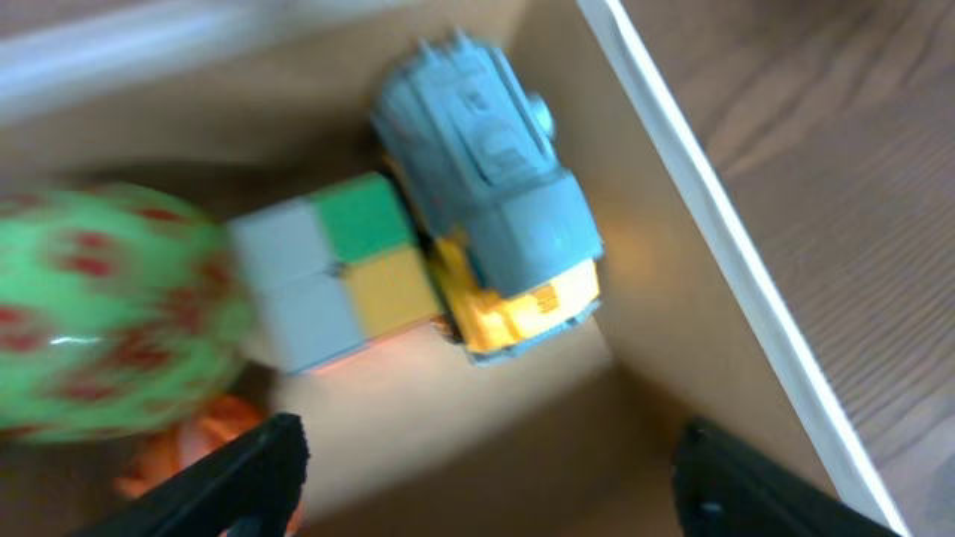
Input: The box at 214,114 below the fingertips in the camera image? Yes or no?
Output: No.
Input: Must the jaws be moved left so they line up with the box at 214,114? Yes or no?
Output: yes
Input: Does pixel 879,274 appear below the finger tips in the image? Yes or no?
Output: No.
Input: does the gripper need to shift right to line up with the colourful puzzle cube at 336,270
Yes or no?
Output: no
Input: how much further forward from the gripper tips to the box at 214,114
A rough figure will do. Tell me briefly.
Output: The box at 214,114 is 3 inches ahead.
